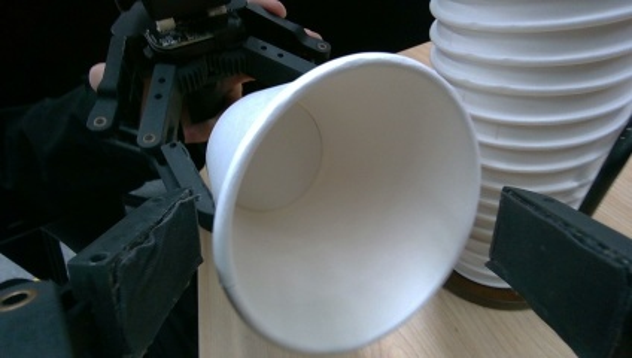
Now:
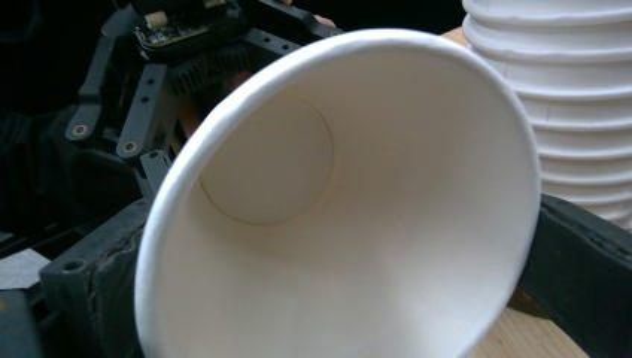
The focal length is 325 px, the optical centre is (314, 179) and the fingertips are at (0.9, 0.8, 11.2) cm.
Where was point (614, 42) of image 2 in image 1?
[545, 81]
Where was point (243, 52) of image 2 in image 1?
[242, 58]
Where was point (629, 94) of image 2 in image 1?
[559, 122]
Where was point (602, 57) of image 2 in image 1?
[537, 92]
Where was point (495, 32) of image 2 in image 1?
[456, 63]
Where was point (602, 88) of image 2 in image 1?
[537, 116]
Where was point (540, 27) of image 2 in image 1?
[490, 64]
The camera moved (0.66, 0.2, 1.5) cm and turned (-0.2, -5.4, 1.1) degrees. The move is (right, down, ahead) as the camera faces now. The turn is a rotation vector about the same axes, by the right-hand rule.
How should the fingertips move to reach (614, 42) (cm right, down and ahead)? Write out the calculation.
Same point in image 1: (545, 81)
Lens distortion: small
With the camera's turn undone = (545, 81) rotated by (0.2, 5.4, -1.1) degrees = (593, 67)
Shift in y = 67 - 42 = 25 px
Pixels from centre = 67 - 179 = -112 px
Depth = (focal length · move down - pixels from centre · move ahead) / shift = (325 · 0.2 - (-112) · 1.5) / 25 = (65 - (-168)) / 25 = 233 / 25 = 9.3 cm
Right of the camera = (x - centre x) · depth / focal length = (614 - 314) · 9.3 / 325 = 8.6 cm
Down from the camera = (y - centre y) · depth / focal length = (42 - 179) · 9.3 / 325 = -3.9 cm
From the fingertips = (right, down, depth) - fingertips = (8.6, -3.9, 9.3) - (0.9, 0.8, 11.2) = (7.7, -4.7, -1.9) cm
Would closing now pinch that exact spot? no
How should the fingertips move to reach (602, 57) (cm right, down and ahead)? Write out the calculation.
Same point in image 1: (537, 92)
Lens distortion: small
With the camera's turn undone = (537, 92) rotated by (0.2, 5.4, -1.1) degrees = (584, 79)
Shift in y = 79 - 57 = 22 px
Pixels from centre = 79 - 179 = -100 px
Depth = (focal length · move down - pixels from centre · move ahead) / shift = (325 · 0.2 - (-100) · 1.5) / 22 = (65 - (-150)) / 22 = 215 / 22 = 9.8 cm
Right of the camera = (x - centre x) · depth / focal length = (602 - 314) · 9.8 / 325 = 8.7 cm
Down from the camera = (y - centre y) · depth / focal length = (57 - 179) · 9.8 / 325 = -3.7 cm
From the fingertips = (right, down, depth) - fingertips = (8.7, -3.7, 9.8) - (0.9, 0.8, 11.2) = (7.8, -4.5, -1.4) cm
Would closing now pinch that exact spot? no
